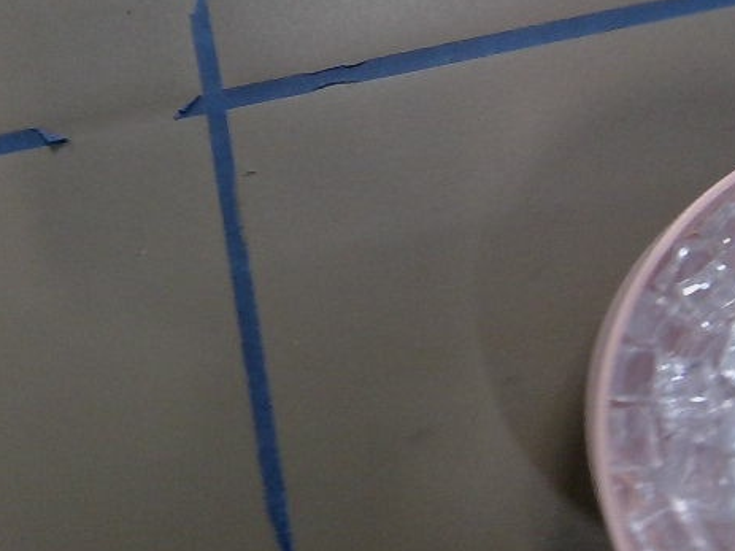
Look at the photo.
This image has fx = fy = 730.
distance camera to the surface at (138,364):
34.2 cm
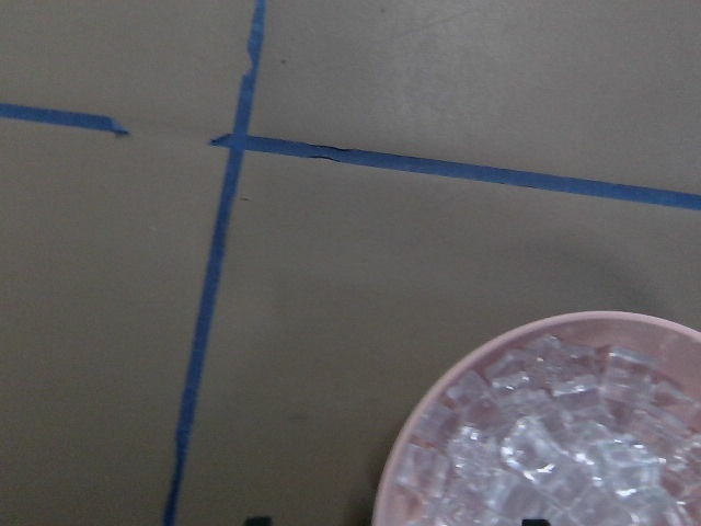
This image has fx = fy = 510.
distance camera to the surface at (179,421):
32.3 cm
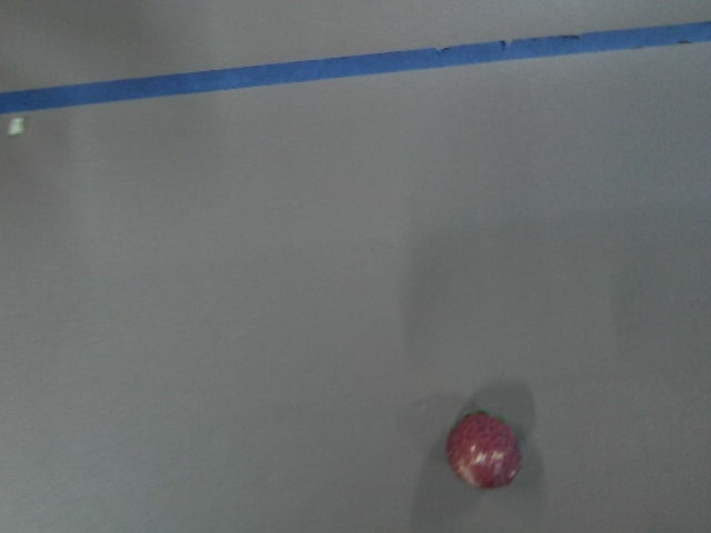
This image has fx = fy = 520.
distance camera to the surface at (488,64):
24.1 cm
